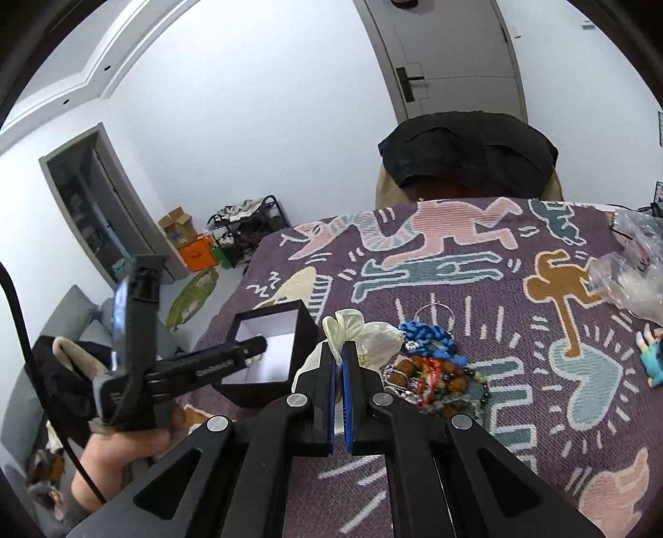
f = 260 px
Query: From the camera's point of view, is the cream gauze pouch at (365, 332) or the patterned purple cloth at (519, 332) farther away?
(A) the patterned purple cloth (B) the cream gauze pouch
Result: (A) the patterned purple cloth
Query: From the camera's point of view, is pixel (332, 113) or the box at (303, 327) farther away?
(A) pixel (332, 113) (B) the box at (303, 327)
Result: (A) pixel (332, 113)
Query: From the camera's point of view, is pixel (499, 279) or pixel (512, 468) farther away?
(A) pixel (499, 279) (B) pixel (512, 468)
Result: (A) pixel (499, 279)
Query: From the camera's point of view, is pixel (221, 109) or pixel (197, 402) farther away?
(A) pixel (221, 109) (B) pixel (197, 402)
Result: (A) pixel (221, 109)
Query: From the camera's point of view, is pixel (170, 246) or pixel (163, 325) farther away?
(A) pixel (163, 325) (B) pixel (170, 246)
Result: (B) pixel (170, 246)
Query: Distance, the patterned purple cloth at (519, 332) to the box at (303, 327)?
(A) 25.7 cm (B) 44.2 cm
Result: (A) 25.7 cm
